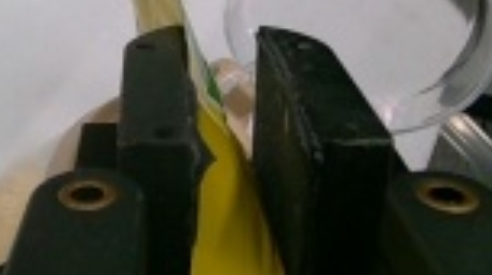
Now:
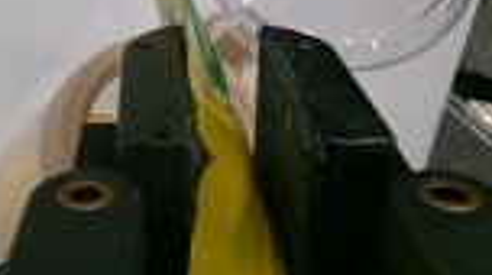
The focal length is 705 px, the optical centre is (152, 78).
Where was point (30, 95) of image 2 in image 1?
[28, 121]
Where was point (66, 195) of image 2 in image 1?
on the gripper
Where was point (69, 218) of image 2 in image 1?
on the gripper
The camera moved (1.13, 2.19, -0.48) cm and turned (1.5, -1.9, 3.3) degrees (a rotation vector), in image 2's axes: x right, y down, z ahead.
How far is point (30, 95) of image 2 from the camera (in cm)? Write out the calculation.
Match in image 1: (28, 121)
Lens distortion: small
Without the rotation = (28, 121) rotated by (-1.5, 1.9, -3.3) degrees = (55, 146)
Disparity in y = 146 - 95 = 51 px
Pixels from centre = 146 - 78 = 68 px
Depth = (focal length * move down - pixels from centre * move ahead) / disparity = (705 * 2.19 - 68 * (-0.48)) / 51 = (1543.95 - (-32.64)) / 51 = 1576.59 / 51 = 30.9 cm
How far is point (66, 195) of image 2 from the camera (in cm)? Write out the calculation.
Match in image 1: it moves with the camera, so can't triangulate
Depth by eye ≈ 7.6 cm
